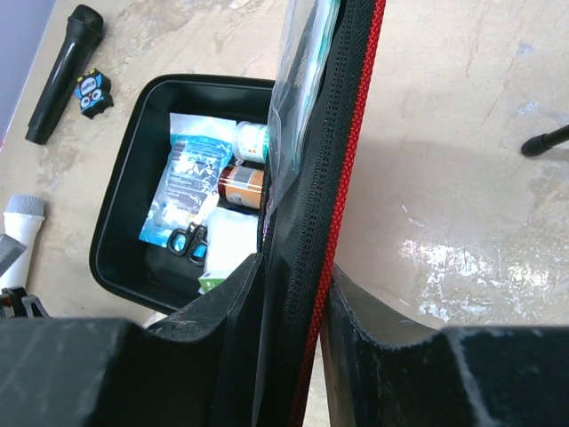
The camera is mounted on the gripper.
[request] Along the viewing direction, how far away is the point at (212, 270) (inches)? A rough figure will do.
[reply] 15 inches
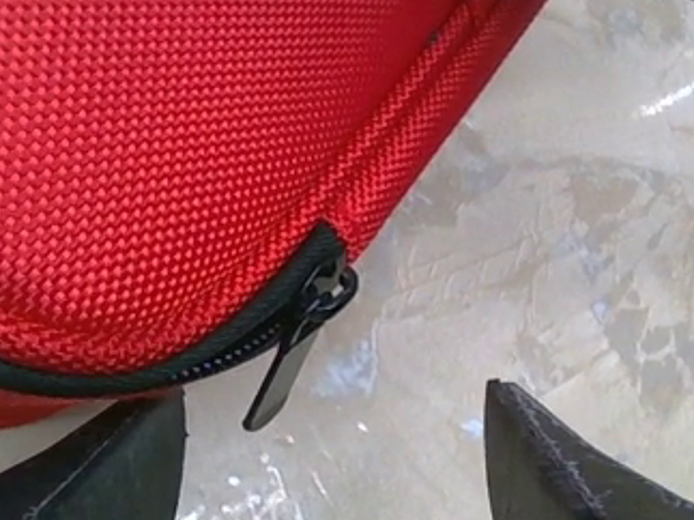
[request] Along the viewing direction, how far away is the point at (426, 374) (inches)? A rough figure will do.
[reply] 10 inches
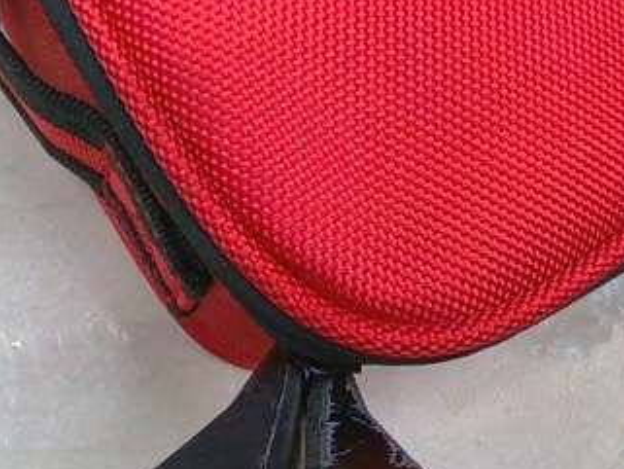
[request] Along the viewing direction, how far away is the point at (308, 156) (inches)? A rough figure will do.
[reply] 4 inches
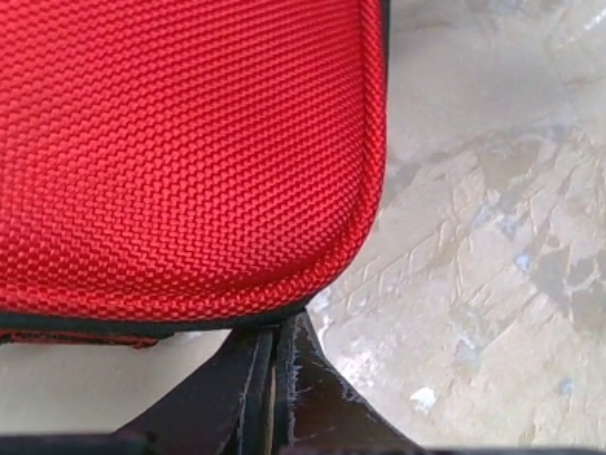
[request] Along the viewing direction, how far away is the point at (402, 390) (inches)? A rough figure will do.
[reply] 9 inches
